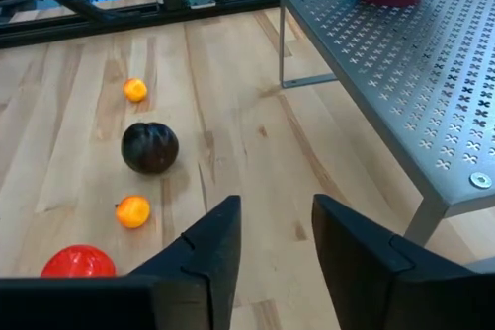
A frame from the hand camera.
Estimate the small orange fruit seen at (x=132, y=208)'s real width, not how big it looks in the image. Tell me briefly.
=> About 1.2 inches, judging by the image.
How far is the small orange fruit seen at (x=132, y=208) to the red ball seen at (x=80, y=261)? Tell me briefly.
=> Estimated: 2.6 inches.
